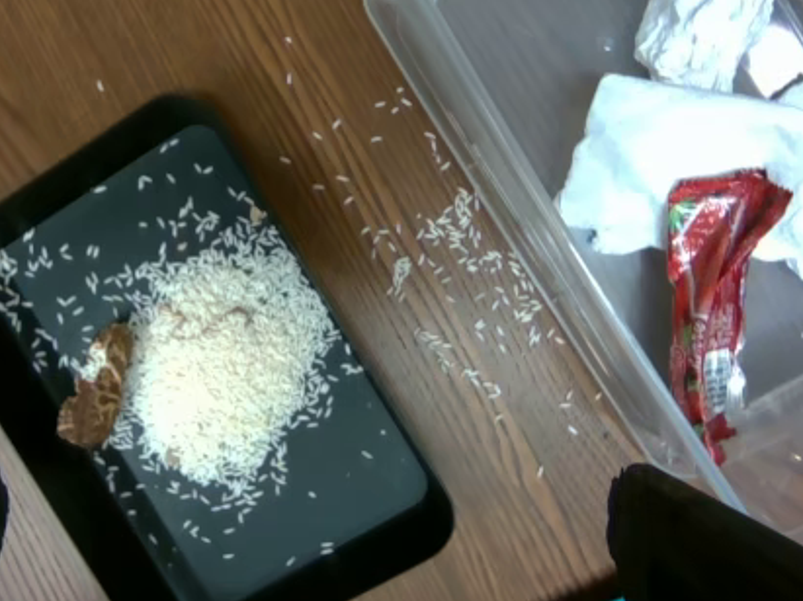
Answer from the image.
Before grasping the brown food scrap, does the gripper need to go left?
yep

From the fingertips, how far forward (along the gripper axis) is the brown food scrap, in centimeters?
21.0

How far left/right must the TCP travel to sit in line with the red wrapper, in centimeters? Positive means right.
+18.8

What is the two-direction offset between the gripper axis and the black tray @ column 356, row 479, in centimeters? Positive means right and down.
[+2.6, +19.4]

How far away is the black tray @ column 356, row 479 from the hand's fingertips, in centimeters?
27.9

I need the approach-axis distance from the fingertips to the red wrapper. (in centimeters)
19.2

